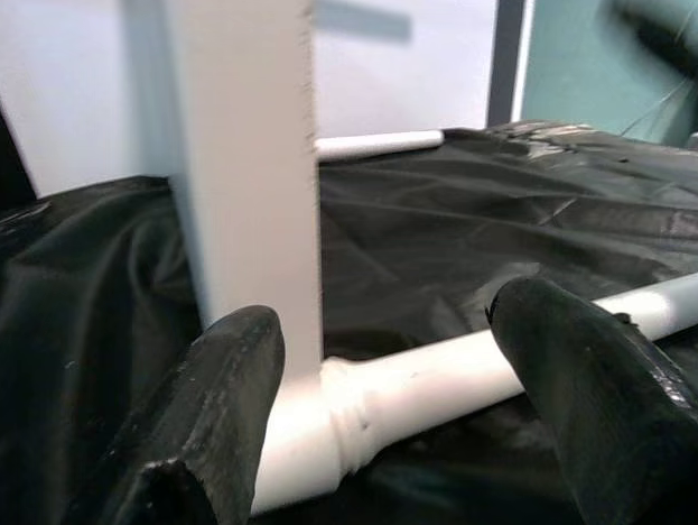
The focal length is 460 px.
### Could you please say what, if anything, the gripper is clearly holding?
Nothing is clearly held.

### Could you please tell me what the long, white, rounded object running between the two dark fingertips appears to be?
It appears to be a white plastic pipe with a raised collar.

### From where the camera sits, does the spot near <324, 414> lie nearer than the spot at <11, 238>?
Yes

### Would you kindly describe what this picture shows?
A close-up view past two black gripper fingers shows white tubular pieces and an upright pale panel on or near a wrinkled black sheet, with white and teal surfaces behind.

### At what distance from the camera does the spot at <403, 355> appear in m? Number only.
0.221

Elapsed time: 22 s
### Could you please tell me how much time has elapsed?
22 seconds

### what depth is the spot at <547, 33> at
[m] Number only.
0.906

